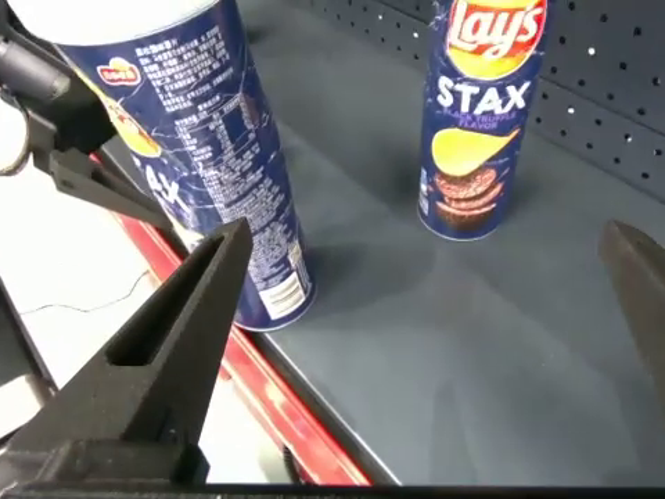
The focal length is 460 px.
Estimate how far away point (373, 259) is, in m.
0.320
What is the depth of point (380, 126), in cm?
40.9
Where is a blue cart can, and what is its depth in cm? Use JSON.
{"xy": [488, 32], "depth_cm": 19.9}
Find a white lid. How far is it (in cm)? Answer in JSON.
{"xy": [65, 21], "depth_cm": 11.7}
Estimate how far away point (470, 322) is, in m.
0.288
